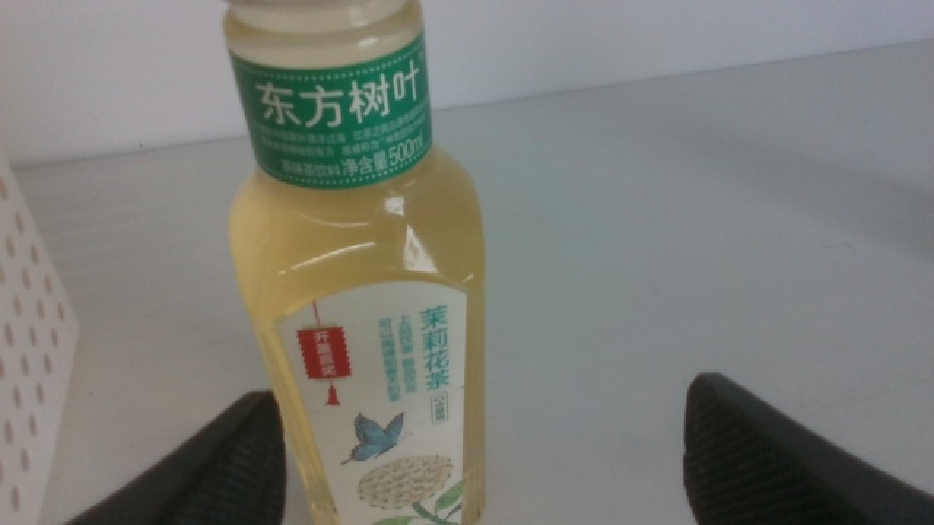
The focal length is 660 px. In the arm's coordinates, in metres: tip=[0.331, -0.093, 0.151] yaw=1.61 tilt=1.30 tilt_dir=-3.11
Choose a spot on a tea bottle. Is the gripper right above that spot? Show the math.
Tea bottle: at (358, 293)
Going straight down, the gripper lands: below the image
Error right in the image ≈ -0.028 m
Error up in the image ≈ 0.035 m
Image right, in the arm's axes = (cos(yaw), sin(yaw)) = (cos(1.61), sin(1.61)) = (-0.039, 0.999)
Image up, in the arm's axes = (-sin(yaw), cos(yaw)) = (-0.999, -0.039)
Move = error right × image right + error up × image up = -0.028 × (-0.039, 0.999) + 0.035 × (-0.999, -0.039) = (-0.034, -0.029) m
Goal = tip + move = (0.331, -0.093) + (-0.034, -0.029) = (0.297, -0.122) m
Distance to move = √((-0.034)² + (-0.029)²) = 0.045 m
Lined up (within 0.02 m)? 0.045 ≥ 0.02, so no
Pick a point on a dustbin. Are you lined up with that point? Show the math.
Dustbin: at (22, 366)
Going straight down, the gripper lands: below the image
Error right in the image ≈ -0.164 m
Error up in the image ≈ 0.095 m
Image right, in the arm's axes = (cos(yaw), sin(yaw)) = (cos(1.61), sin(1.61)) = (-0.039, 0.999)
Image up, in the arm's axes = (-sin(yaw), cos(yaw)) = (-0.999, -0.039)
Move = error right × image right + error up × image up = -0.164 × (-0.039, 0.999) + 0.095 × (-0.999, -0.039) = (-0.089, -0.168) m
Goal = tip + move = (0.331, -0.093) + (-0.089, -0.168) = (0.242, -0.261) m
Distance to move = √((-0.089)² + (-0.168)²) = 0.190 m
Lined up (within 0.02 m)? 0.190 ≥ 0.02, so no
